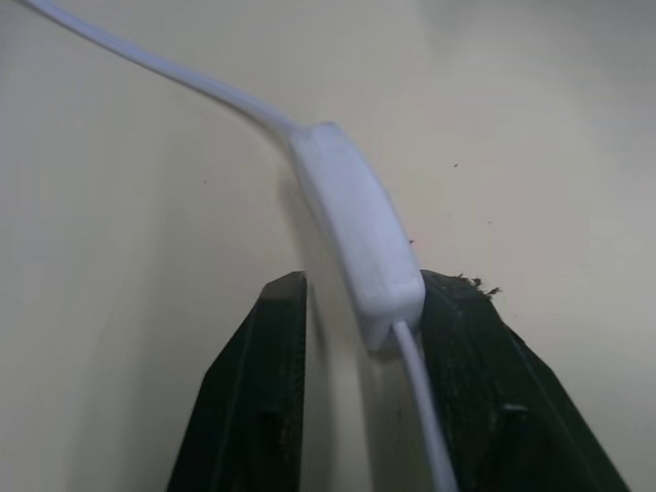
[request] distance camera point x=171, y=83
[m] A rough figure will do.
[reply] About 0.15 m.
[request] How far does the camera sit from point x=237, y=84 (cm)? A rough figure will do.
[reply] About 14 cm.
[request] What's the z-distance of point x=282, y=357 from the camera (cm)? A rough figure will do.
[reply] About 7 cm.
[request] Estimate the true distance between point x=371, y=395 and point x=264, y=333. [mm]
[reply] About 36 mm.
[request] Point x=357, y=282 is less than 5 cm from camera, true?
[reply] No.
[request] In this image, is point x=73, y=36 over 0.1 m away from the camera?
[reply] Yes.
